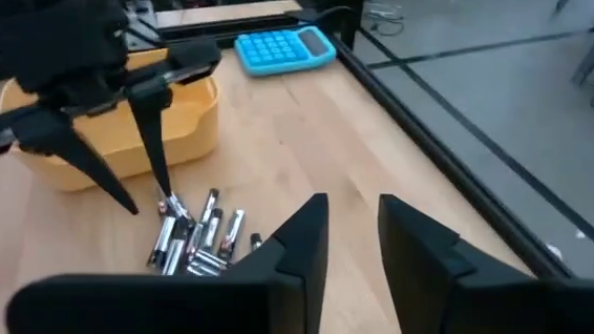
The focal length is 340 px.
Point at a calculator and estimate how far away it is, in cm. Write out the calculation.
Location: (275, 51)
Opposite edges: (238, 56), (331, 45)
Span in pixels = sqrt((331 - 238)^2 + (56 - 45)^2) = 94 px
Real span: about 15.8 cm
Depth = focal length * real span / span in pixels = 340 * 15.8 / 94 = 57.1 cm
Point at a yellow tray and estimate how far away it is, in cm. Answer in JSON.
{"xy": [109, 130], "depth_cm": 42.6}
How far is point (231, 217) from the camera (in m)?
0.344
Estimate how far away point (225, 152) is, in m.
0.418
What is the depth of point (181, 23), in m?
0.646
